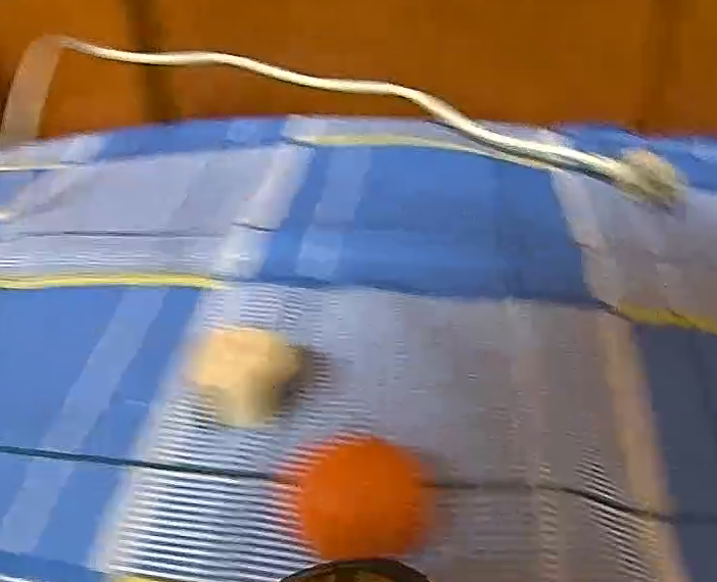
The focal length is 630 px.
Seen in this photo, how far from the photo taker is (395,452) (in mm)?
164

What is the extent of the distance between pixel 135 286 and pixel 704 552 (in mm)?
264

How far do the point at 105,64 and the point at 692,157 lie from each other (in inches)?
17.73

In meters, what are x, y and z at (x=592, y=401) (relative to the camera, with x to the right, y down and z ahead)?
(0.088, 0.038, 0.222)

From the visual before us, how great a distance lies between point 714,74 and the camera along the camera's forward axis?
1.336 feet

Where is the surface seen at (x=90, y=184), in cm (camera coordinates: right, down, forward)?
(-17.4, -8.0, 39.0)

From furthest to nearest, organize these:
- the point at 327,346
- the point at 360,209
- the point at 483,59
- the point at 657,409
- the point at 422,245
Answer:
the point at 483,59 > the point at 360,209 > the point at 422,245 > the point at 327,346 > the point at 657,409

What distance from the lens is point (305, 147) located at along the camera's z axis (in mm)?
400

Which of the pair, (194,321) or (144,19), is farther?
(144,19)

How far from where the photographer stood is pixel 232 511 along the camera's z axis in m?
0.19

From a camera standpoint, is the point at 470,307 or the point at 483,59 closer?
the point at 470,307

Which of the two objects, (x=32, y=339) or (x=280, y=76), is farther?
(x=280, y=76)

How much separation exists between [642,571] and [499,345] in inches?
4.29

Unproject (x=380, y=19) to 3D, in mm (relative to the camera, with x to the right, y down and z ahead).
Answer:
(15, -201, 429)

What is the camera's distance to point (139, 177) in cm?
38.9

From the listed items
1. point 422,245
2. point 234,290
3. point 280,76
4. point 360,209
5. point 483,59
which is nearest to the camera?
point 234,290

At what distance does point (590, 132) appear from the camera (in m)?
0.43

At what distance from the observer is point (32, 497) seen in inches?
7.48

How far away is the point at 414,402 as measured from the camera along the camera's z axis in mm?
223

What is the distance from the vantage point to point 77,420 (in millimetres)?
221

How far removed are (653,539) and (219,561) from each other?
0.14m

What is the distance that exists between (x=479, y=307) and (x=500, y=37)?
0.26 meters

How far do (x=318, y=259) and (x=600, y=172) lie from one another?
7.71 inches
